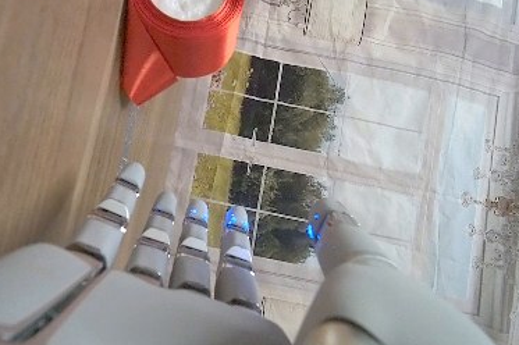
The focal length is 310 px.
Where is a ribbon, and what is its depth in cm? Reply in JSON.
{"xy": [176, 47], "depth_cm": 23.1}
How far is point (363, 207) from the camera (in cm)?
57.3
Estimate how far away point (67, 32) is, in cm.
16.3
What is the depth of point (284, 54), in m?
0.591
